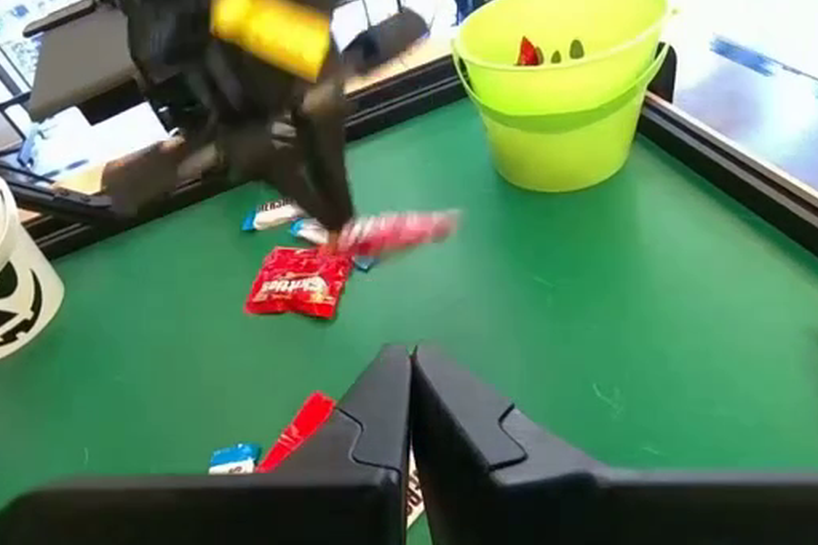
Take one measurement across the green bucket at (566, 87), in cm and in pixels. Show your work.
Real size ≈ 12.2 cm
Edge pixels: (467, 90), (646, 90)
Size in the image = 646 − 467 = 179 px
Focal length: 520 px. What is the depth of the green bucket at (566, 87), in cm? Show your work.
Distance = focal length × real size ÷ size in the image = 520 × 12.2 ÷ 179 = 35.4 cm
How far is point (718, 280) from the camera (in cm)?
32.6
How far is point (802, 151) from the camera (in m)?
1.54
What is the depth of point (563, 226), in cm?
39.2
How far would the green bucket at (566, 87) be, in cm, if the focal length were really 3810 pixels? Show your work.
Distance = focal length × real size ÷ size in the image = 3810 × 12.2 ÷ 179 = 259.7 cm
